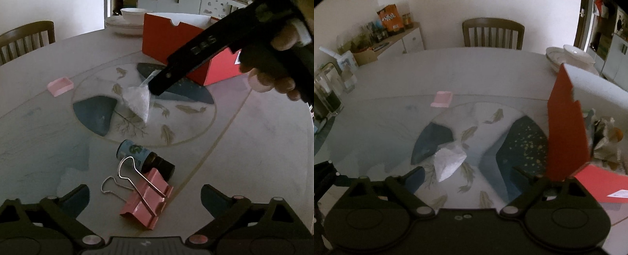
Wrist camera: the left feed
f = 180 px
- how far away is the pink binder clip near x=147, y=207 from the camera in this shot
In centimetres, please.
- I'd estimate 16cm.
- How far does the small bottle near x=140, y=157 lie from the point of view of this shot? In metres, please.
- It's 0.19m away.
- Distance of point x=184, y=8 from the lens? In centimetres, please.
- It's about 196cm away.
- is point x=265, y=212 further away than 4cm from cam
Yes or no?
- yes
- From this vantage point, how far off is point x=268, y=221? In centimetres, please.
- Estimated at 6cm.
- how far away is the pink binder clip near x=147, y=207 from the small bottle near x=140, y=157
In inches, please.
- Somewhere around 2in.
